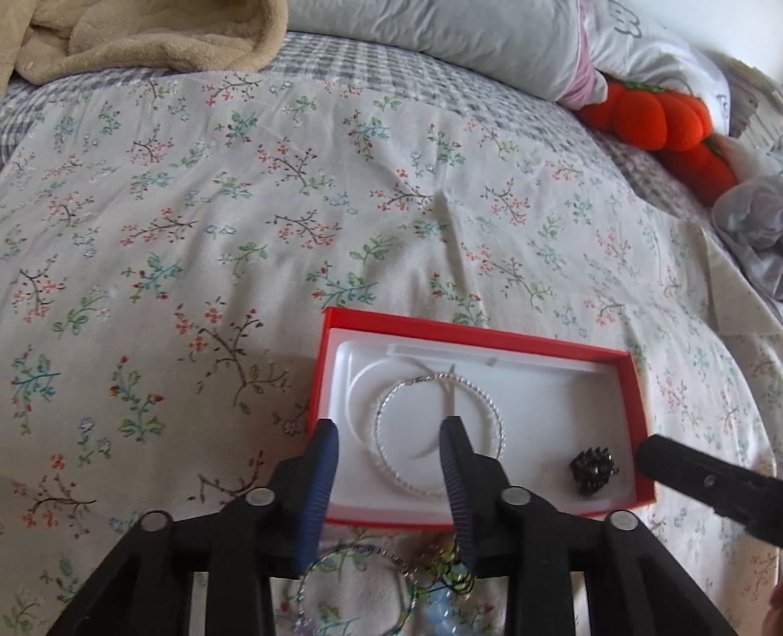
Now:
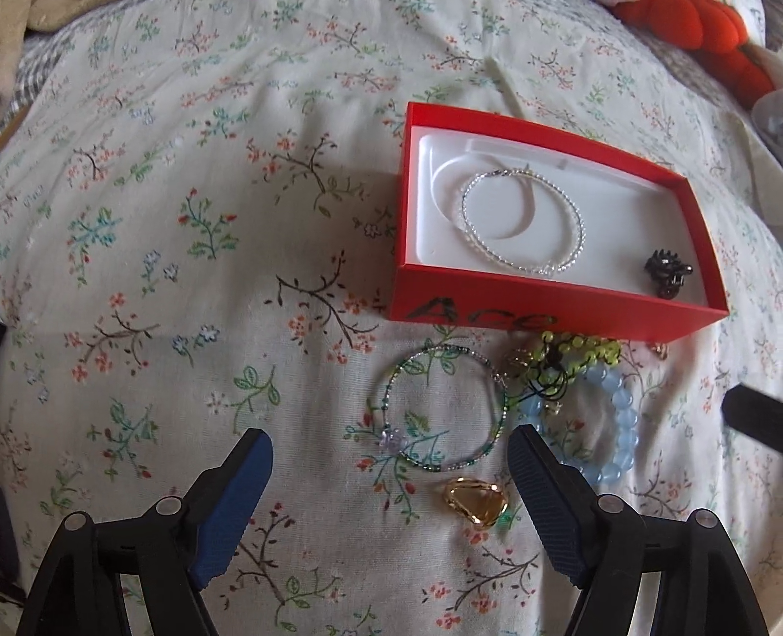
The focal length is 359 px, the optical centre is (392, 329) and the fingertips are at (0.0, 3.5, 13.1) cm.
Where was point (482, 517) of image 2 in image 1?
out of view
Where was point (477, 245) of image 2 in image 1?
[386, 471]
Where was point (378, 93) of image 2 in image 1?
[314, 250]
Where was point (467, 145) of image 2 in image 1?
[389, 348]
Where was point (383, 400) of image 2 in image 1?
[298, 593]
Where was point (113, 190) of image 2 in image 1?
[52, 335]
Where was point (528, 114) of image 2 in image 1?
[469, 274]
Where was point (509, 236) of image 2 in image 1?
[422, 454]
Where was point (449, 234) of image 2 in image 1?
[359, 457]
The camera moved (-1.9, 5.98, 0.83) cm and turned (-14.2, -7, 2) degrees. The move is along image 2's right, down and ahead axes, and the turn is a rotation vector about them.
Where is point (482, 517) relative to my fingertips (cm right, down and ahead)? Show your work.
Same point in image 1: out of view, so can't triangulate
Depth: about 13.7 cm
Right of the camera: about 3.9 cm
Down from the camera: about 8.1 cm
Offset = (right, down, depth) - fingertips = (3.9, 8.1, 13.7) - (0.0, 3.5, 13.1) = (3.9, 4.6, 0.6) cm
Between the fingers? no
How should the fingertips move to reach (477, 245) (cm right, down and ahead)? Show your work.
Same point in image 1: (386, 471)
Lens distortion: too large to triangulate
Depth: about 14.8 cm
Right of the camera: about 3.6 cm
Down from the camera: about -3.6 cm
Offset = (right, down, depth) - fingertips = (3.6, -3.6, 14.8) - (0.0, 3.5, 13.1) = (3.6, -7.1, 1.7) cm
Between the fingers? no
